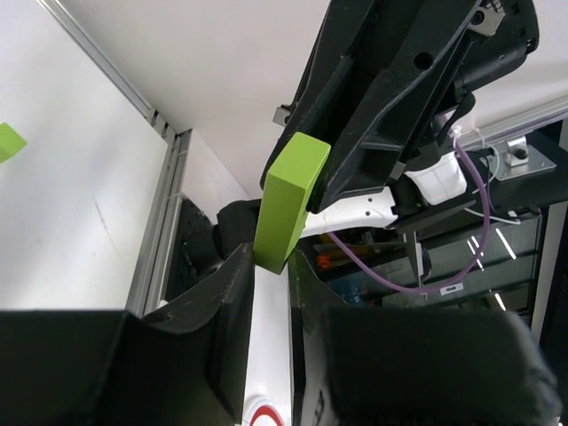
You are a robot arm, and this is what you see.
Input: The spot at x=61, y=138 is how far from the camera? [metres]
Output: 0.406 m
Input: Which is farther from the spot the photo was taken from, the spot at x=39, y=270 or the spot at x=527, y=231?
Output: The spot at x=527, y=231
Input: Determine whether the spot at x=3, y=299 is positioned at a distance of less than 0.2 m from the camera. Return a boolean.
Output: False
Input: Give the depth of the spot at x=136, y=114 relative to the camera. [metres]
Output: 0.562 m
